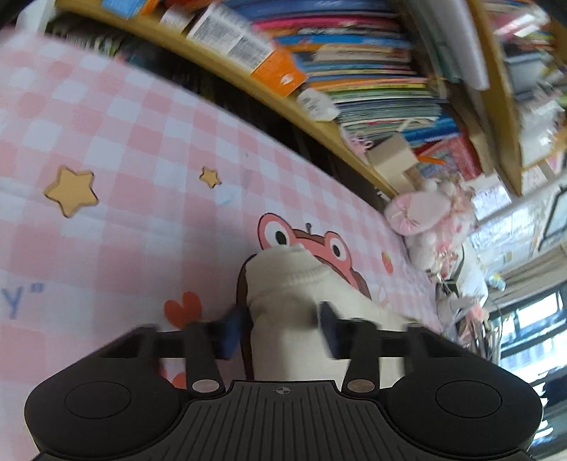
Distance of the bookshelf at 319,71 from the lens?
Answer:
Around 12.3 inches.
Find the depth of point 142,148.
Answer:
Around 6.4 inches.
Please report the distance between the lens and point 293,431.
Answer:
Around 1.8 inches.
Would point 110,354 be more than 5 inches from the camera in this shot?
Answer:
Nope.
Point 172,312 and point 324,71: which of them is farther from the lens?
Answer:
Point 324,71.
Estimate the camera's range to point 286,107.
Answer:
Around 11.4 inches.
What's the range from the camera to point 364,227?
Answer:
Around 15.1 inches.
